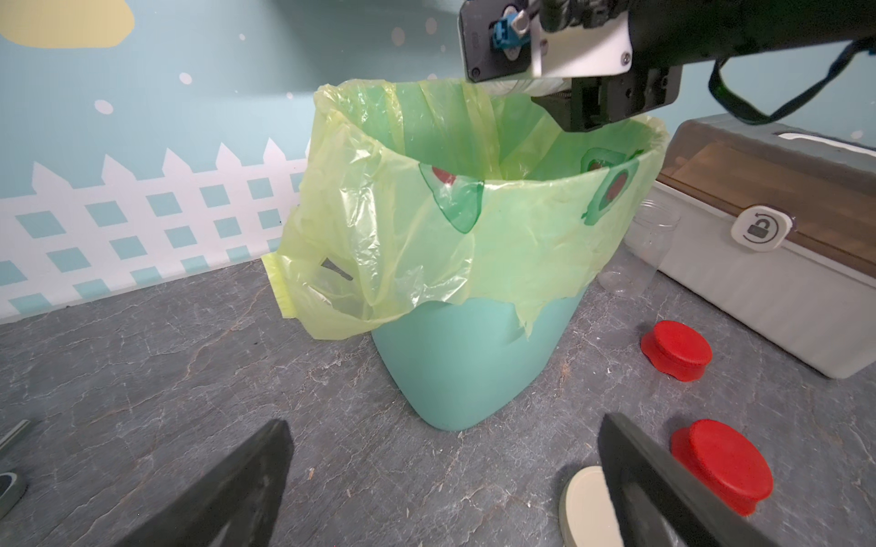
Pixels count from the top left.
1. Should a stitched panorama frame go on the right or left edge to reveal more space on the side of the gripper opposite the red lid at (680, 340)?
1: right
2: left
2
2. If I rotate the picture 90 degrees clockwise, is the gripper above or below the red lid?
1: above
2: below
1
